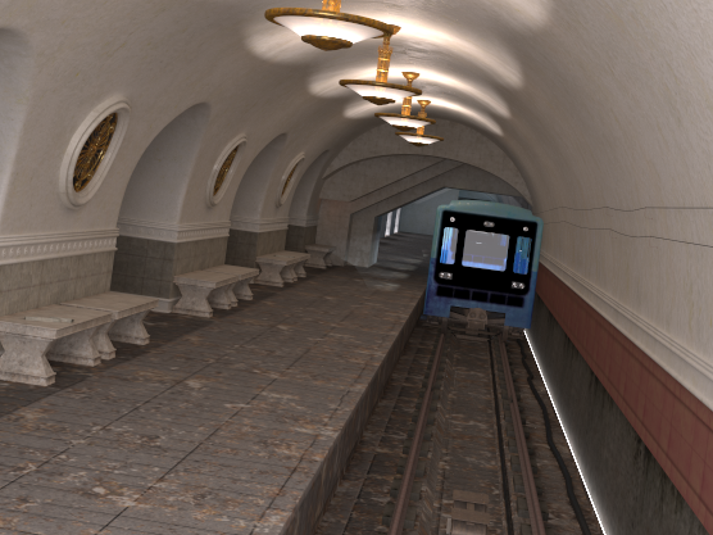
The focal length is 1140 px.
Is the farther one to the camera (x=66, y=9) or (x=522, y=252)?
(x=522, y=252)

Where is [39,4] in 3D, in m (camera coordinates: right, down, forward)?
(-2.31, -1.91, 8.17)

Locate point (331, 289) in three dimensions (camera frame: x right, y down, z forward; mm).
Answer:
(-496, 423, 22647)

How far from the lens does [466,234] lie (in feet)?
74.8

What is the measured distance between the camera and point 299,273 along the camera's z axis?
24657 millimetres

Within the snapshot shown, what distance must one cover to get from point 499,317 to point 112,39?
15.3 m

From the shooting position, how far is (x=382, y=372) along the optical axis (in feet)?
47.0

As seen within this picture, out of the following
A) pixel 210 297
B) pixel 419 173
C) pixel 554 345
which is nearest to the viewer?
pixel 210 297

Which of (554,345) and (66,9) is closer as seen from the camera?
(66,9)

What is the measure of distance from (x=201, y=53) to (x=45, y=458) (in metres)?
5.80

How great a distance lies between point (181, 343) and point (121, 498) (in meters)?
6.36

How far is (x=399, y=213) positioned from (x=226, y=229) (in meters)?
44.2

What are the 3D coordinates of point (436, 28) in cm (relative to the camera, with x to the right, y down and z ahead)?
(92, -273, 1285)

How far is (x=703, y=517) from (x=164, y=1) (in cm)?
611

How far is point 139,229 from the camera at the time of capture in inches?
620

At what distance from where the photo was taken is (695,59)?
5.71m

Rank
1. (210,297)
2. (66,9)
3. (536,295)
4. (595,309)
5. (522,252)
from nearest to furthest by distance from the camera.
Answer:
(66,9)
(595,309)
(210,297)
(522,252)
(536,295)

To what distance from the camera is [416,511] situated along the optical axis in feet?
36.1

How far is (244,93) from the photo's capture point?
15214mm

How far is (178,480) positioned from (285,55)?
813 cm

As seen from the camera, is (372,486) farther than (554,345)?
No

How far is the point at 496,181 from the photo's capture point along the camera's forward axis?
98.7 ft

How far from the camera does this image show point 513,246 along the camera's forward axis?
22687mm
